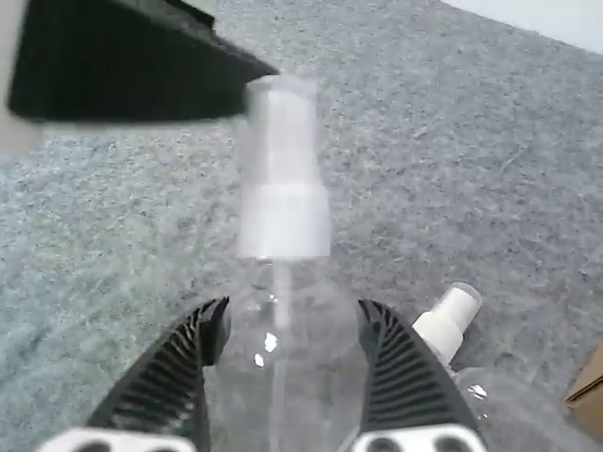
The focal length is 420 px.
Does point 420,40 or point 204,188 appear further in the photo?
point 420,40

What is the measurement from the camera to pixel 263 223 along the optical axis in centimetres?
11.9

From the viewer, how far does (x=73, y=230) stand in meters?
0.26

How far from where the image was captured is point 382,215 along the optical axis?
10.87 inches

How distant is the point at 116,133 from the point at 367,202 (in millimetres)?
188

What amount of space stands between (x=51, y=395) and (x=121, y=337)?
3.9 cm

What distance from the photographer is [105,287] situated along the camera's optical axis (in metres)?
0.24

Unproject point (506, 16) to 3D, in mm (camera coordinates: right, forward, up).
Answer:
(188, 408, 201)

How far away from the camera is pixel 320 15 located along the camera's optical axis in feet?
1.35

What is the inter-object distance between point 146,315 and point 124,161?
118 millimetres

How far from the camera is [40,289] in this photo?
0.24 metres

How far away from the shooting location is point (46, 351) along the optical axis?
0.715ft

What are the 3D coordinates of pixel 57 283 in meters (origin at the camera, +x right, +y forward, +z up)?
(-0.142, 0.240, -0.032)

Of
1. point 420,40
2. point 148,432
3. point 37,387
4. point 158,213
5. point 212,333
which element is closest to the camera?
point 148,432

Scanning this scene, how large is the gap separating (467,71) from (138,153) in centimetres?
27.3

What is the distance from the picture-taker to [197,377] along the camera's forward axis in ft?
0.31

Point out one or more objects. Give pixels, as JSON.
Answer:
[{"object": "clear bottle", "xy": [281, 372]}]

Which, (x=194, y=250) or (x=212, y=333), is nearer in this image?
(x=212, y=333)
